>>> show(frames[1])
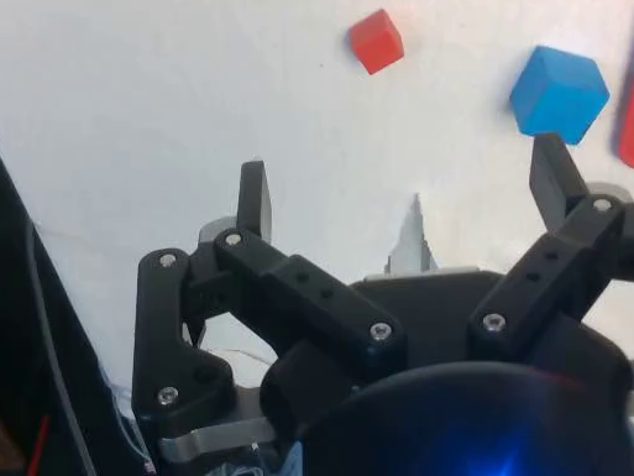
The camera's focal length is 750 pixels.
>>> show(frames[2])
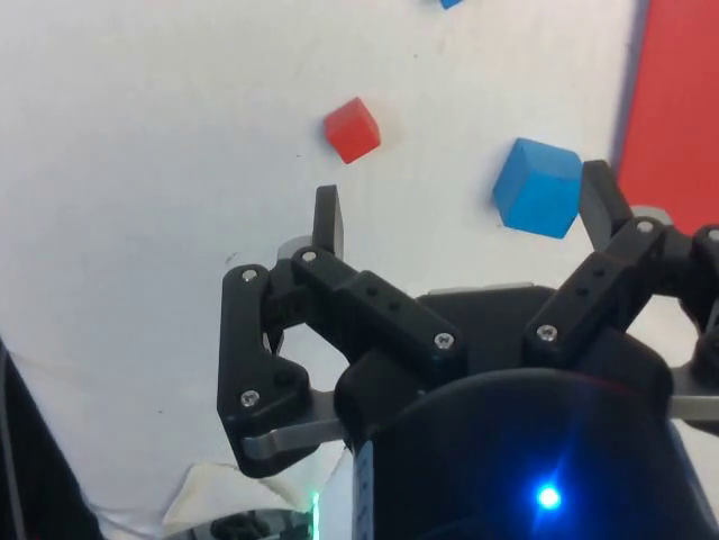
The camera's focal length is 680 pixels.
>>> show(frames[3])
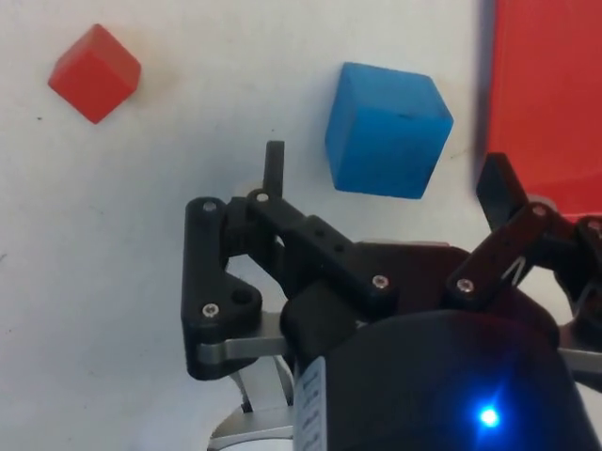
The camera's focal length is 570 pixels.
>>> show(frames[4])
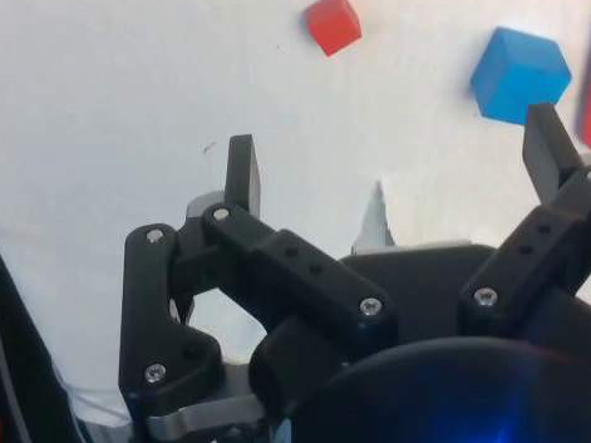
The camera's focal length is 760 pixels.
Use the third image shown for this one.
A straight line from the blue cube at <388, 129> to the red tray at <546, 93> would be 11.2cm long.
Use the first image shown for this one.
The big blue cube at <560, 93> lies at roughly 56.0cm from the camera.
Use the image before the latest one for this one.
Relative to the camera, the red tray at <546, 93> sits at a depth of 32.2cm.
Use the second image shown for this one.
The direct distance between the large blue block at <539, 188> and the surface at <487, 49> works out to 10.2cm.
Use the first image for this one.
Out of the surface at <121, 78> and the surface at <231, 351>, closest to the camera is the surface at <121, 78>.
